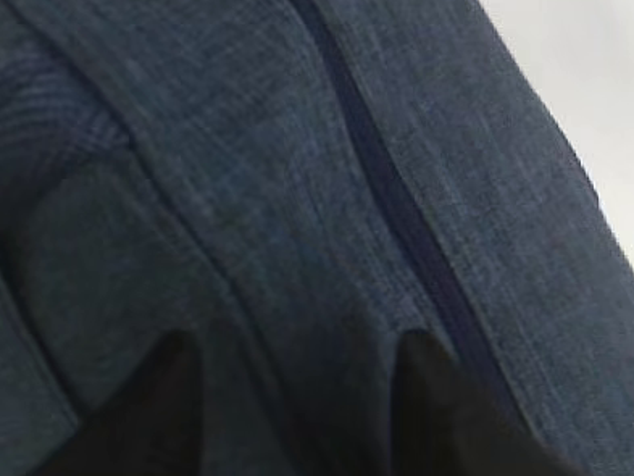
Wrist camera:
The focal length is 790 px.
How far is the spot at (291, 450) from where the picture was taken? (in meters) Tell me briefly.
About 0.10 meters.
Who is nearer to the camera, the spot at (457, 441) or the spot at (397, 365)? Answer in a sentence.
The spot at (457, 441) is nearer the lens.
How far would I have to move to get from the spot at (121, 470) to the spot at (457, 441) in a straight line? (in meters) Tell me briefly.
Approximately 0.04 meters.
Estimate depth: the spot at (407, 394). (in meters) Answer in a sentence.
I'd estimate 0.11 meters.
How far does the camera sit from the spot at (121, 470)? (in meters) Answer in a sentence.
That's 0.08 meters.
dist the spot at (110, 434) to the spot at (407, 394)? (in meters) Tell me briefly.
approx 0.04 meters
